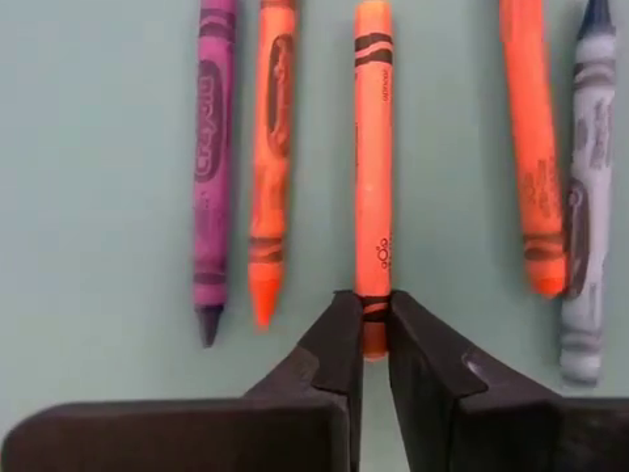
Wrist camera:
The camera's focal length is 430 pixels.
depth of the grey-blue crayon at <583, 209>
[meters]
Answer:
0.101 m
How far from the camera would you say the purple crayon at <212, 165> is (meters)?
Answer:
0.111 m
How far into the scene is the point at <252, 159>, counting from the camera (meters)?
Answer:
0.117 m
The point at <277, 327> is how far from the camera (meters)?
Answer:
0.121 m
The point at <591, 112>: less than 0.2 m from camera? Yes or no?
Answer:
yes
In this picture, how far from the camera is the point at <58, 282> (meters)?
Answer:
0.129 m
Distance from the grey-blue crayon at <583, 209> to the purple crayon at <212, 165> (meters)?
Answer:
0.094 m
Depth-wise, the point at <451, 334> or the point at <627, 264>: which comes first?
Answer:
the point at <451, 334>
